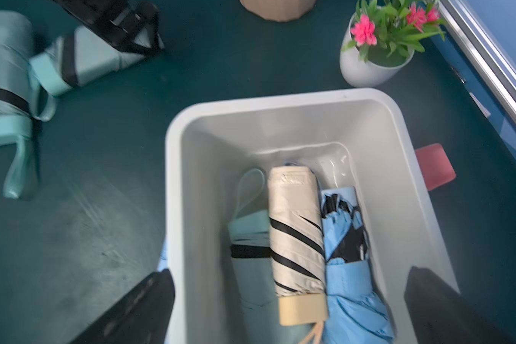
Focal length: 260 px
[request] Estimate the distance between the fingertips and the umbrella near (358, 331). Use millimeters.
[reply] The Euclidean distance from the gripper fingertips to the umbrella near (358, 331) is 210 millimeters.
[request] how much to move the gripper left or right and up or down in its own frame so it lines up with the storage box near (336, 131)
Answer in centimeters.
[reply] The alignment correction needed for the storage box near (336, 131) in the end effector's frame is 5.2 centimeters right and 3.2 centimeters down.
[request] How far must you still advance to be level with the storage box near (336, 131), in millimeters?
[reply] The fingertips would draw level with the storage box near (336, 131) after a forward move of 215 millimeters.
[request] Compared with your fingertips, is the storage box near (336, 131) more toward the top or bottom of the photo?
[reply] The storage box near (336, 131) is closer to the top edge than the fingertips.
